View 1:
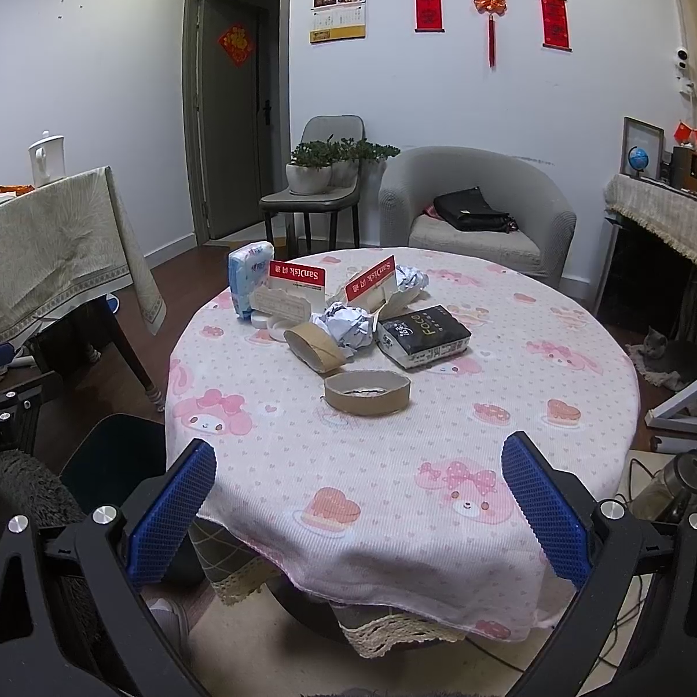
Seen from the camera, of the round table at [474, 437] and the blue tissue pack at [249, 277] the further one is the blue tissue pack.
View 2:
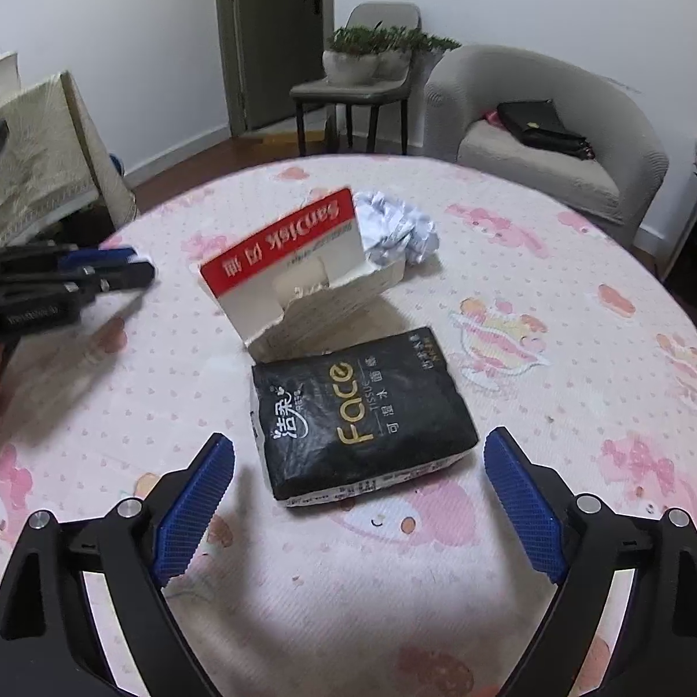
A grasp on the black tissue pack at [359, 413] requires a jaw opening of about 7 centimetres.
